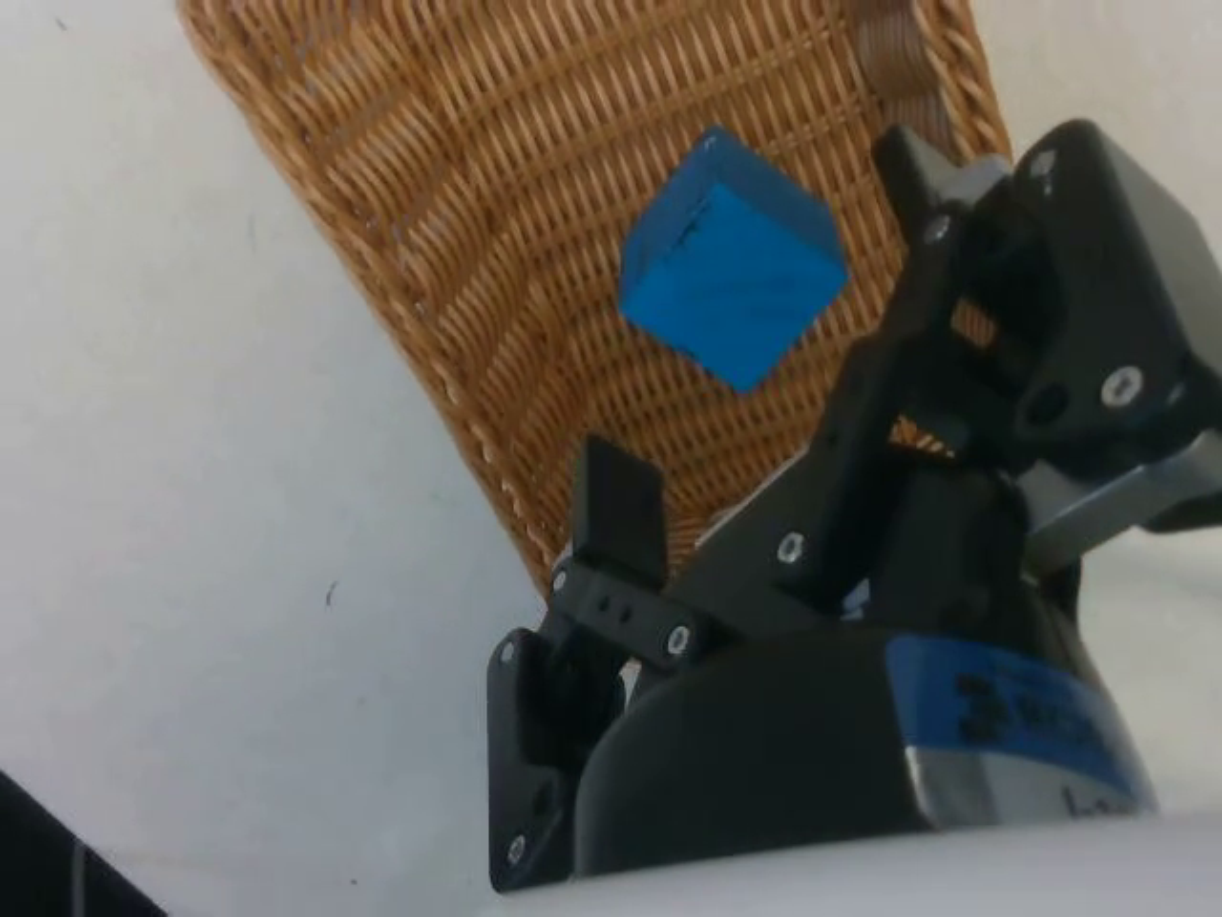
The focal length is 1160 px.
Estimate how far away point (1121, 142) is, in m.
0.375
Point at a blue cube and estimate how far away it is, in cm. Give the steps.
Location: (732, 255)
Edges: (671, 348), (792, 182)
Apparent span = sqrt((792 - 671)^2 + (348 - 182)^2) = 205 px
Actual span ≈ 6.4 cm
Depth = focal length * actual span / apparent span = 1160 * 6.4 / 205 = 36.2 cm
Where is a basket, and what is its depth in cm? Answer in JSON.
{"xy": [478, 247], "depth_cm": 38.7}
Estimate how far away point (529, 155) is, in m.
0.379
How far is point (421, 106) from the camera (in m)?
0.367
